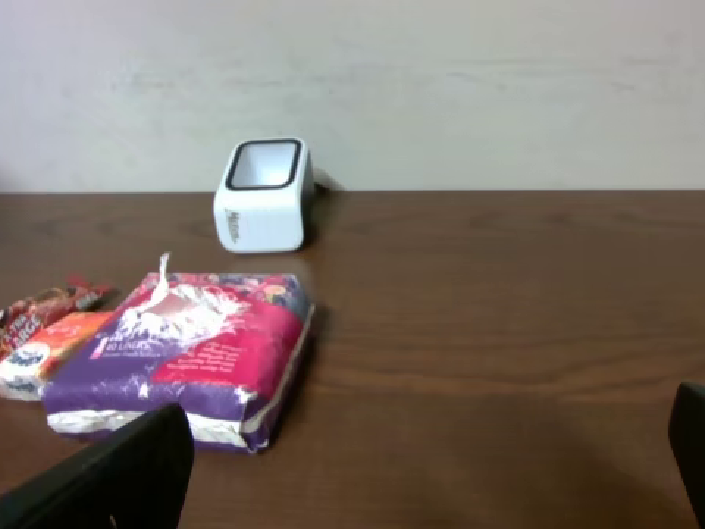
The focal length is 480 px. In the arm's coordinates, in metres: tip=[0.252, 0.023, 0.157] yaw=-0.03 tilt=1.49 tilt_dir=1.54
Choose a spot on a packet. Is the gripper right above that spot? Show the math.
Packet: at (27, 369)
Where the gripper would land: below the image
Offset right in the image ≈ -0.266 m
Offset up in the image ≈ 0.172 m
Image right, in the arm's axes = (cos(yaw), sin(yaw)) = (cos(-0.03), sin(-0.03)) = (1.000, -0.030)
Image up, in the arm's axes = (-sin(yaw), cos(yaw)) = (0.030, 1.000)
Move = offset right × image right + offset up × image up = -0.266 × (1.000, -0.030) + 0.172 × (0.030, 1.000) = (-0.261, 0.180) m
Goal = tip + move = (0.252, 0.023) + (-0.261, 0.180) = (-0.009, 0.203) m
Length of the move = √((-0.261)² + 0.180²) = 0.317 m
Lined up (within 0.02 m)? 0.317 ≥ 0.02, so no
